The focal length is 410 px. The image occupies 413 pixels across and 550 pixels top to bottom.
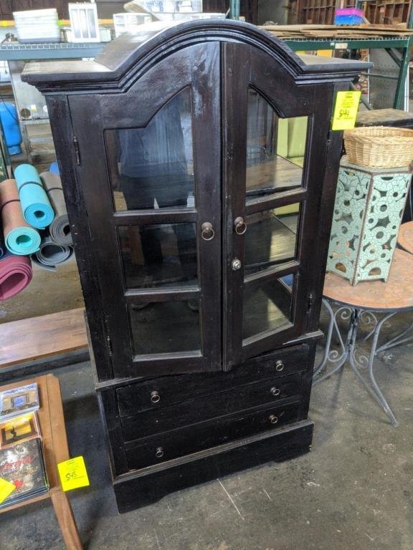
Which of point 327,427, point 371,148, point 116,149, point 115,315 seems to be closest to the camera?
point 116,149

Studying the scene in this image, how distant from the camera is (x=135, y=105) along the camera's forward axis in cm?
100

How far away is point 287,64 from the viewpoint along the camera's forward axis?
41.5 inches

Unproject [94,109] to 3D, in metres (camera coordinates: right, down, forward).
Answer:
(-0.27, -0.39, 0.99)

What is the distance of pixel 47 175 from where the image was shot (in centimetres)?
183

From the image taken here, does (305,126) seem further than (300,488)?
No

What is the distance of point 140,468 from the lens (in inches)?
61.1

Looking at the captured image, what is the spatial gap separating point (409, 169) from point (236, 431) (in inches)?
48.0

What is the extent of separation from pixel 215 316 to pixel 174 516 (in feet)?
2.75

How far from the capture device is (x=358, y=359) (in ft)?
7.60

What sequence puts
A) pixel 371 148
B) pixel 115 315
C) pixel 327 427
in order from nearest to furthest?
1. pixel 115 315
2. pixel 371 148
3. pixel 327 427

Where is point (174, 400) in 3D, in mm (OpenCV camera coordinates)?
(-113, 447, 1472)

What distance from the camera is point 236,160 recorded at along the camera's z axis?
43.3 inches

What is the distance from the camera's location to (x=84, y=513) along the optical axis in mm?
1590

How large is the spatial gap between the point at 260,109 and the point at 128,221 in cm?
46

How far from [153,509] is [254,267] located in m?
1.03

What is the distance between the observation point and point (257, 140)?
1.17 meters

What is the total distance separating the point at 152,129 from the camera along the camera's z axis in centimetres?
108

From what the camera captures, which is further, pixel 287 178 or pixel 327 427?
pixel 327 427

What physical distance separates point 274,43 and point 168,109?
303 mm

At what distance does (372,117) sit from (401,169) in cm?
122

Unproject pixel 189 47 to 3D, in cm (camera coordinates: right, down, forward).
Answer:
(-4, -53, 96)

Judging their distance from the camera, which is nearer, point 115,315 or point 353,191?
point 115,315
